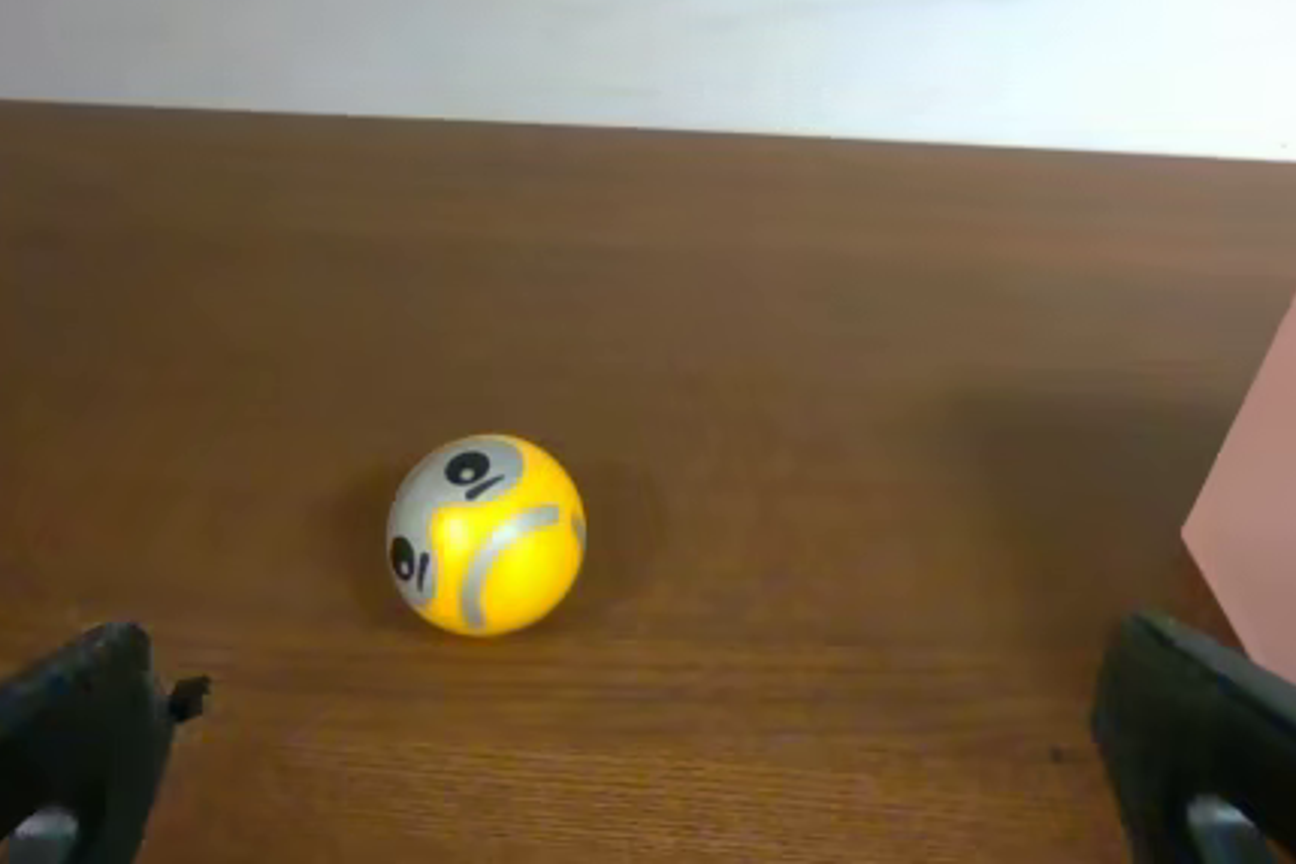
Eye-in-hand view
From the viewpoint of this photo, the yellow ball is 0.268 m away.
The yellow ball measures 0.056 m across.
